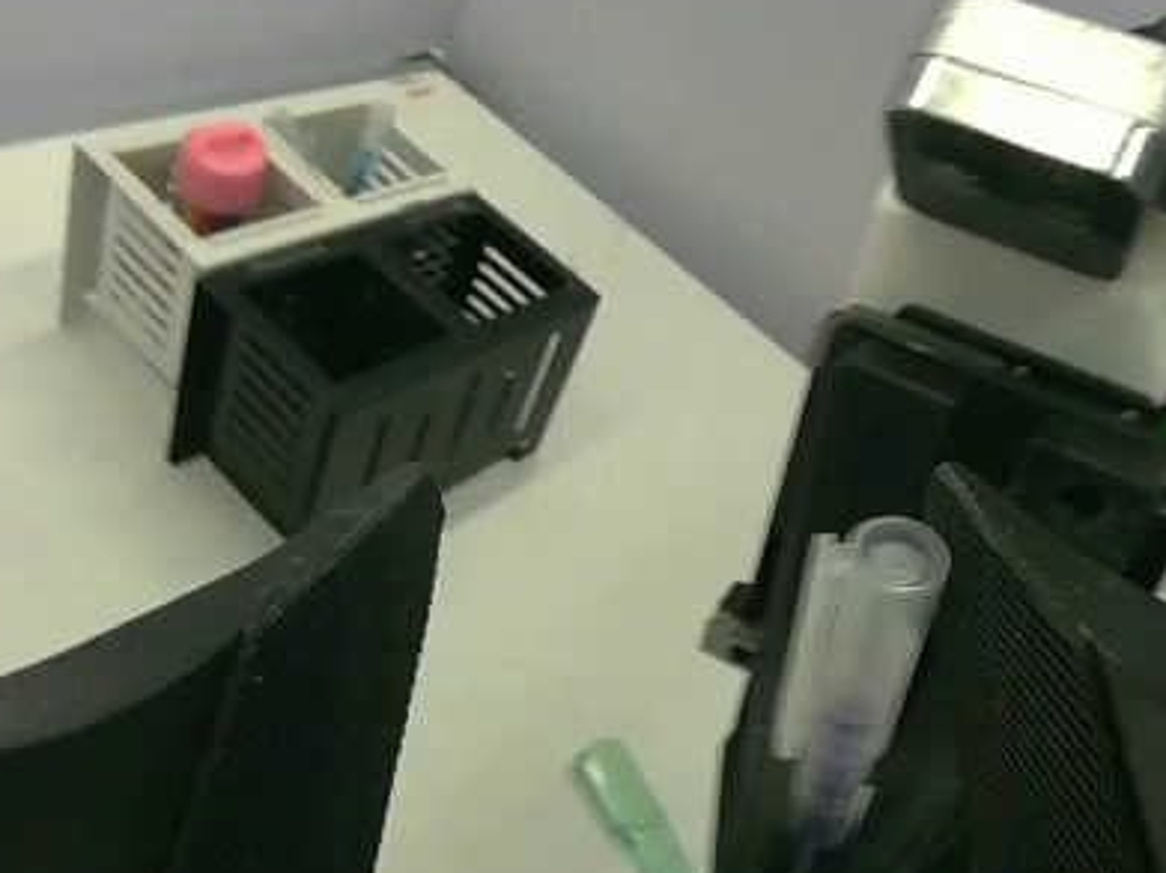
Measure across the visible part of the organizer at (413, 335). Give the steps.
Physical size ≈ 23.2 cm
Edges: (173, 421), (593, 297)
Size in pixels = √((593 − 173)² + (421 − 297)²) = 438 px
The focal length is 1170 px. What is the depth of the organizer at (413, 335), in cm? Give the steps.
Distance from the camera = focal length × physical size / size in pixels = 1170 × 23.2 / 438 = 62.0 cm
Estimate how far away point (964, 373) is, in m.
0.197
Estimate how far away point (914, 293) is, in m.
0.211
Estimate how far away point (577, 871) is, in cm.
54.5
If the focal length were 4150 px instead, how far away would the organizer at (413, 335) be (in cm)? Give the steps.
Distance from the camera = focal length × physical size / size in pixels = 4150 × 23.2 / 438 = 219.8 cm
